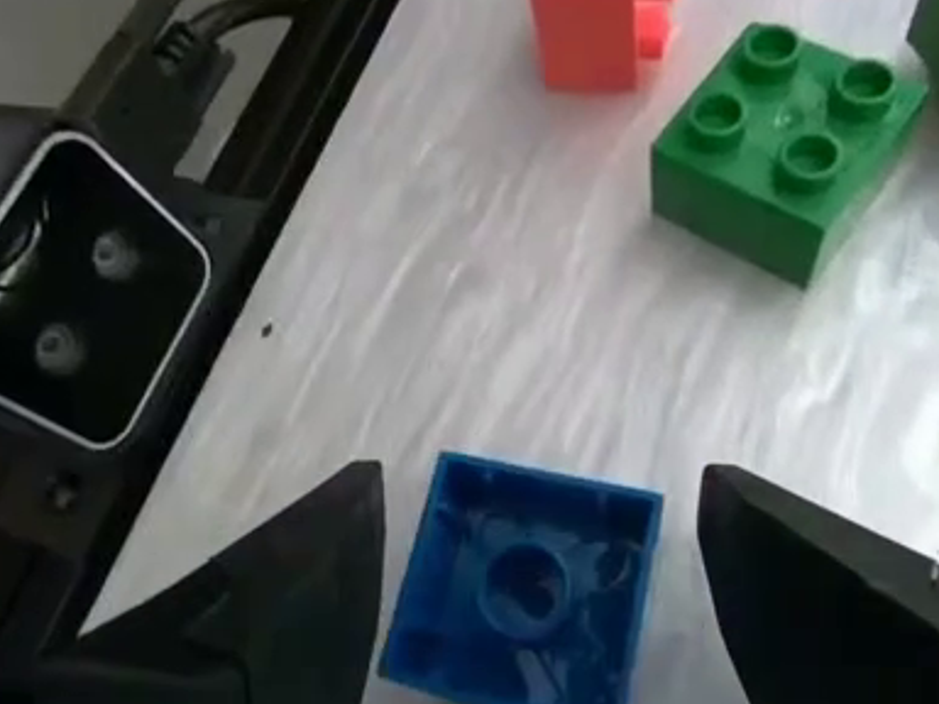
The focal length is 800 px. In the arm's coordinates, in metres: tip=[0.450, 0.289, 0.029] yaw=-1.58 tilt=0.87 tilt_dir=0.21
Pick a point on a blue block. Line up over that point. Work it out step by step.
Blue block: at (519, 595)
Where the gripper would land: (544, 498)
Gap right in the picture ≈ -0.004 m
Gap up in the picture ≈ -0.012 m
Picture right, in the arm's axes = (cos(yaw), sin(yaw)) = (cos(-1.58), sin(-1.58)) = (-0.009, -1.000)
Picture up, in the arm's axes = (-sin(yaw), cos(yaw)) = (1.000, -0.009)
Move = gap right × picture right + gap up × picture up = -0.004 × (-0.009, -1.000) + (-0.012) × (1.000, -0.009) = (-0.012, 0.004) m
New position = tip + move = (0.450, 0.289) + (-0.012, 0.004) = (0.438, 0.293) m
Length of the move = √((-0.012)² + 0.004²) = 0.013 m
Lined up before the move (within 0.02 m)? 0.013 < 0.02, so yes
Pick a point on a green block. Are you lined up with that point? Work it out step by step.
Green block: at (778, 143)
Where the gripper would land: (544, 498)
Gap right in the picture ≈ 0.040 m
Gap up in the picture ≈ 0.056 m
Picture right, in the arm's axes = (cos(yaw), sin(yaw)) = (cos(-1.58), sin(-1.58)) = (-0.009, -1.000)
Picture up, in the arm's axes = (-sin(yaw), cos(yaw)) = (1.000, -0.009)
Move = gap right × picture right + gap up × picture up = 0.040 × (-0.009, -1.000) + 0.056 × (1.000, -0.009) = (0.056, -0.041) m
New position = tip + move = (0.450, 0.289) + (0.056, -0.041) = (0.506, 0.248) m
Length of the move = √(0.056² + (-0.041)²) = 0.069 m
Lined up (within 0.02 m)? 0.069 ≥ 0.02, so no
